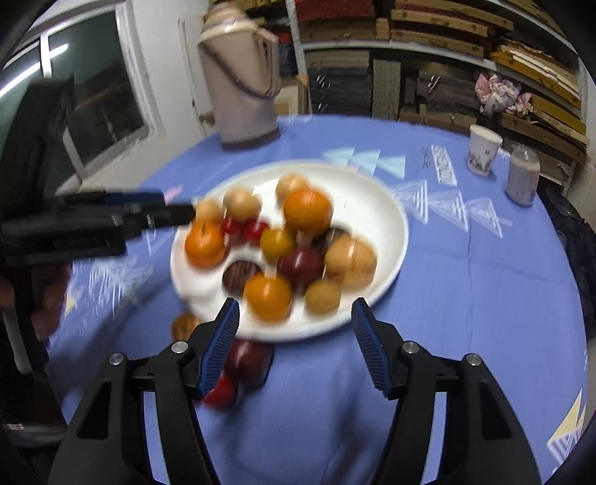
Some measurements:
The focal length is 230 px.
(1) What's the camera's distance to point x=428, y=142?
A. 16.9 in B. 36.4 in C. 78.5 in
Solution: A
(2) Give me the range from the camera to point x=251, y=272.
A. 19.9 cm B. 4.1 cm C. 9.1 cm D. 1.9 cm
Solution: A
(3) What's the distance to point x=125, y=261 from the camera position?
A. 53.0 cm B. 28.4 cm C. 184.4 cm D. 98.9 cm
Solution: B
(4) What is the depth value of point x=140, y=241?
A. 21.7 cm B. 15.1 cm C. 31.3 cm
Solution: C
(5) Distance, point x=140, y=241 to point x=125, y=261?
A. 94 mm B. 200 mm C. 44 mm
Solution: C
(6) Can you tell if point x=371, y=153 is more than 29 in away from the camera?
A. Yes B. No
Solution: B
